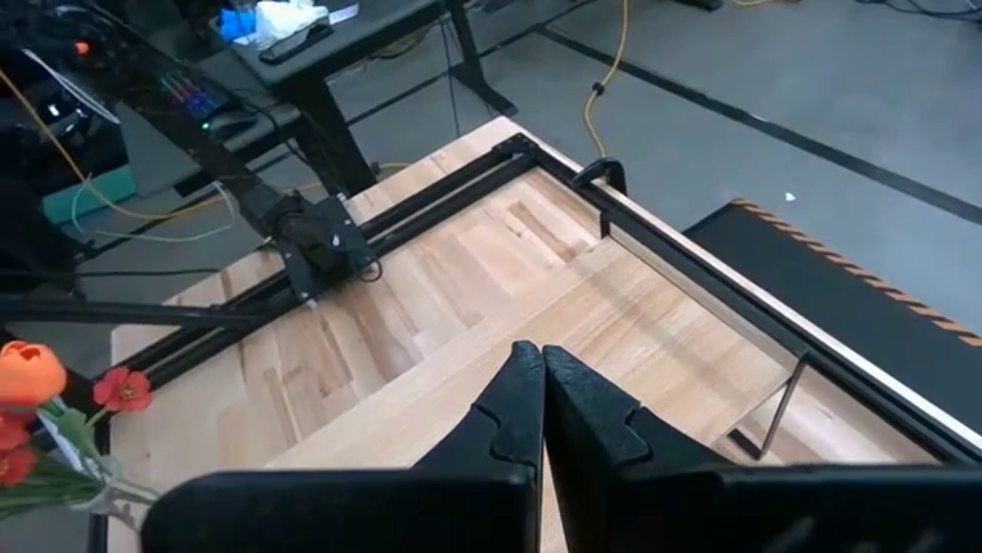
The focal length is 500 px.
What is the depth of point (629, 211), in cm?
67.4
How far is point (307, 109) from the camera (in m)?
1.065
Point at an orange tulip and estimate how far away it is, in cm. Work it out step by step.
Location: (32, 370)
Edges: (33, 344), (33, 404)
Size in pixels = 404 - 344 = 60 px
Physical size ≈ 3.9 cm
Distance from the camera = focal length × physical size / size in pixels = 500 × 3.9 / 60 = 32.5 cm
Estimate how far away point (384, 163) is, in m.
2.571
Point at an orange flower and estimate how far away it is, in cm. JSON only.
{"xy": [19, 460], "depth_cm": 32.0}
